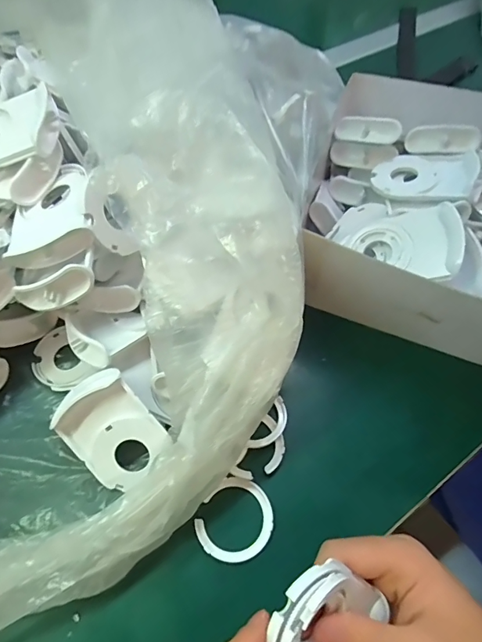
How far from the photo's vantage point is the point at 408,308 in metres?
0.319

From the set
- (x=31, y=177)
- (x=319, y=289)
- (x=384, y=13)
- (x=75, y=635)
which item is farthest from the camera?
(x=384, y=13)

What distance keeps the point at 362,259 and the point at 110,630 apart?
11.01 inches

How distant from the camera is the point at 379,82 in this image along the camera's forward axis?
0.381 m

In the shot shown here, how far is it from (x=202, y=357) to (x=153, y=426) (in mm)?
58

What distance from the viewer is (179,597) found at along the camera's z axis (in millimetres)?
258

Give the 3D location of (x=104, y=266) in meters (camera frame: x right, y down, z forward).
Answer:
(-0.098, -0.039, 0.305)

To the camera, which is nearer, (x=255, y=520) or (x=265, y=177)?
(x=265, y=177)

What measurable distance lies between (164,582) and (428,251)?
0.921 feet

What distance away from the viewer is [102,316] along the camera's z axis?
310 millimetres

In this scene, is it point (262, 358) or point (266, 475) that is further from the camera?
point (266, 475)

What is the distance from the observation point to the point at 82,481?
11.43 inches

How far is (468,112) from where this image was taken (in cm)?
39.0

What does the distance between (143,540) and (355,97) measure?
15.80 inches

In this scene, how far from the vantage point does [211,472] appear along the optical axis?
0.245m

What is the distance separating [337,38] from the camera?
82.9 centimetres

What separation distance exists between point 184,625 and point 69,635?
0.067 meters

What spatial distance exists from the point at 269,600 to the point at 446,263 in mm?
247

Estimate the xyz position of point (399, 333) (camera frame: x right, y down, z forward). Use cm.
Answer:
(13.3, 1.1, 35.7)

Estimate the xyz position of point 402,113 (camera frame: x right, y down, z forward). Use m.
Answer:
(0.152, -0.195, 0.399)

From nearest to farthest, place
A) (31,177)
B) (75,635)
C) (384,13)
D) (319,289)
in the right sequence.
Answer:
(75,635) < (31,177) < (319,289) < (384,13)

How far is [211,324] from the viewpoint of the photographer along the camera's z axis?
267 mm
